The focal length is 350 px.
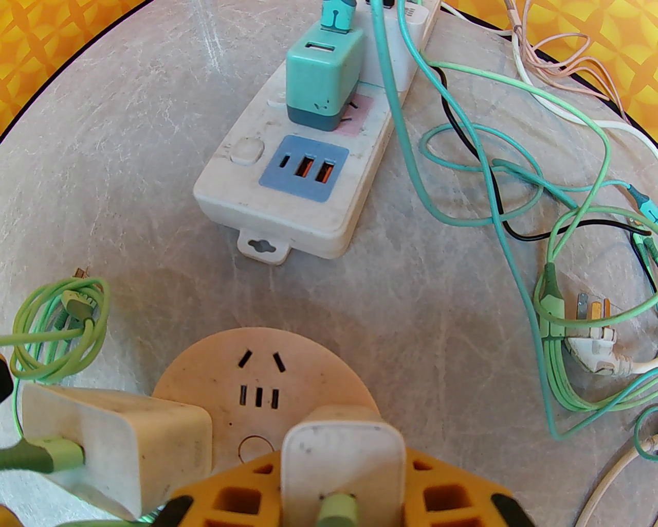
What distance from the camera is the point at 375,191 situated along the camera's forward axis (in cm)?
18.4

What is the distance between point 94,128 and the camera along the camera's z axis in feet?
0.706

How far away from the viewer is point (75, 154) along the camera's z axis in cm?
20.7

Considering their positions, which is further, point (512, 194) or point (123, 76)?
point (123, 76)

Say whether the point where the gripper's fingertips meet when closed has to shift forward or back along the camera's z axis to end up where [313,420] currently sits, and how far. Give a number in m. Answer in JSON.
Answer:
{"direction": "back", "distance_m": 0.023}

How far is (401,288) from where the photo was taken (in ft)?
0.545

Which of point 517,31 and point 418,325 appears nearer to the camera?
point 418,325

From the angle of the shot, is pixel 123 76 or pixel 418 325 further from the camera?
pixel 123 76

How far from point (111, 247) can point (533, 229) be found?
0.835 ft

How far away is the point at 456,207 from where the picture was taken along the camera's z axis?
0.181m

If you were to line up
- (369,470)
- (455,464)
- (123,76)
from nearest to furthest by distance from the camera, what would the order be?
1. (369,470)
2. (455,464)
3. (123,76)

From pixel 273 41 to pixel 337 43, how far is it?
16.3cm

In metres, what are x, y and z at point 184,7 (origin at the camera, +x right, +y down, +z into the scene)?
(-0.177, -0.333, 0.282)

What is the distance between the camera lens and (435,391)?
0.493 feet

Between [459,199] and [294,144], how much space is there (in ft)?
0.316

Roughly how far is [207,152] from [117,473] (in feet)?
0.613

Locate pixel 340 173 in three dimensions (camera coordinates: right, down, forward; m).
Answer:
(0.005, -0.048, 0.152)

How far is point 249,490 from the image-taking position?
0.066 meters

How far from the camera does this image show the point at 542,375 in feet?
0.492

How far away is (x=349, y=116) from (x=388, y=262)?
78 mm

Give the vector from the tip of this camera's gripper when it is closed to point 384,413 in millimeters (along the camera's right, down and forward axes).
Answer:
(23, 11, 58)

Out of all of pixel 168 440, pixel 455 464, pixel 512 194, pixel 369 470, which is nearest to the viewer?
pixel 369 470

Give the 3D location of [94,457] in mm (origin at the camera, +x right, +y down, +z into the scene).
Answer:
(-63, 47, 65)

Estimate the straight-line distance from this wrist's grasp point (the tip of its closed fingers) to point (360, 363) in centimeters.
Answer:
6.7

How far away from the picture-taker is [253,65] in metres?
0.225

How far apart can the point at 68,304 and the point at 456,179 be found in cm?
21.7

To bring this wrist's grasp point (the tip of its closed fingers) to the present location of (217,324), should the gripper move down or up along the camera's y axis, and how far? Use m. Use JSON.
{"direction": "up", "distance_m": 0.027}
